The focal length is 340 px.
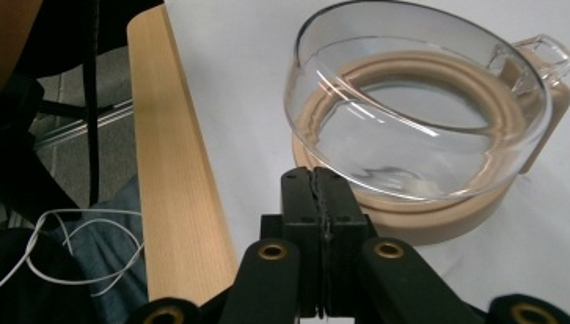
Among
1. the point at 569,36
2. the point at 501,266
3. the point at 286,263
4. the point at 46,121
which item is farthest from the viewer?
the point at 46,121

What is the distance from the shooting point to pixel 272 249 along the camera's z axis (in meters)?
0.07

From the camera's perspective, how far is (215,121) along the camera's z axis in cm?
27.0

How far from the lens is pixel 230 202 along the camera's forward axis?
22.8 centimetres

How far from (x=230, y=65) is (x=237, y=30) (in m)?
0.05

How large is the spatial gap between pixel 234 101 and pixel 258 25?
94 mm

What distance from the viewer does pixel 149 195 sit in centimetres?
26.4

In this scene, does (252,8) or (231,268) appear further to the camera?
(252,8)

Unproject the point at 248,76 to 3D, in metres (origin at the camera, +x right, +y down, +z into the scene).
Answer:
(-0.031, -0.073, 0.292)

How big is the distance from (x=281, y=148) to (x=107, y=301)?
18.5cm

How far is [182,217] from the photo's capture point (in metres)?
0.25

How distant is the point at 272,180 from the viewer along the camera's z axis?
232 millimetres

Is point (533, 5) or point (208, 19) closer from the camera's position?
point (533, 5)

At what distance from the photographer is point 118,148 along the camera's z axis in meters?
1.18

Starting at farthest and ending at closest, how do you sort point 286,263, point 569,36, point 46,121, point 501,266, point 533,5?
point 46,121, point 533,5, point 569,36, point 501,266, point 286,263

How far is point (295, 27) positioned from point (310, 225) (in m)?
0.28

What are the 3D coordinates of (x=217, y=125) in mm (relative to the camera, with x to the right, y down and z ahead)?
(-53, -29, 268)

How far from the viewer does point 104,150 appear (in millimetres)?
1189

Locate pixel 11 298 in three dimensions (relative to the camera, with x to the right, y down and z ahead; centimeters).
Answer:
(-20.8, 10.4, 25.4)

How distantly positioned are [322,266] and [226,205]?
158 millimetres

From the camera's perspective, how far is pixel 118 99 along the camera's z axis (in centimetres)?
130.8

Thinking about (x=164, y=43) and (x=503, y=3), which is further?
(x=164, y=43)
